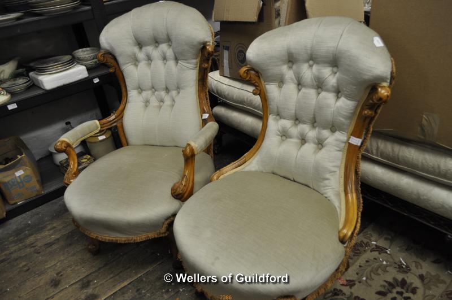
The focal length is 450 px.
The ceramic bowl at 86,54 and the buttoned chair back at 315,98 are 4.4 feet apart.
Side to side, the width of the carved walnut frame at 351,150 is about 1.6 feet.
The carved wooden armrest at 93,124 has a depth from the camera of 6.4 feet.
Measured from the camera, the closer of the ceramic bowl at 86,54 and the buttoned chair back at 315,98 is the buttoned chair back.
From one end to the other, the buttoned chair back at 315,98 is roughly 1.9 feet.
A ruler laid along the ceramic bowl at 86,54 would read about 0.4 feet.
